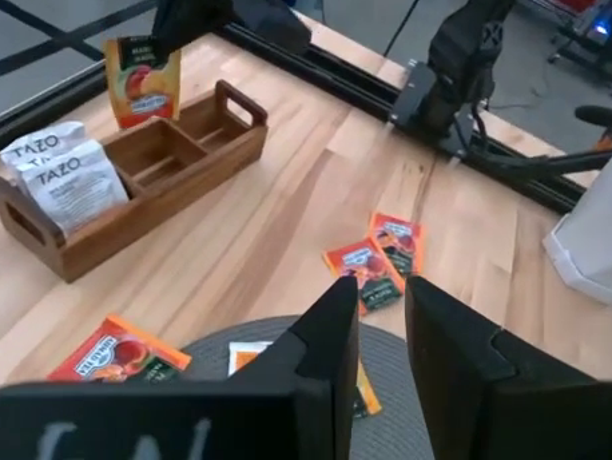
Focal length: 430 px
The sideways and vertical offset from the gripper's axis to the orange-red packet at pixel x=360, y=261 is 1 cm right and 14 cm down.
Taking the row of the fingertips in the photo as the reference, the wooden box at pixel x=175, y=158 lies above it.
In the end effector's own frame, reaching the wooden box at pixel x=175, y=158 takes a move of 19 cm left, 4 cm down and 35 cm forward.
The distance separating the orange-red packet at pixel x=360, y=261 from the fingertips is 35 cm.
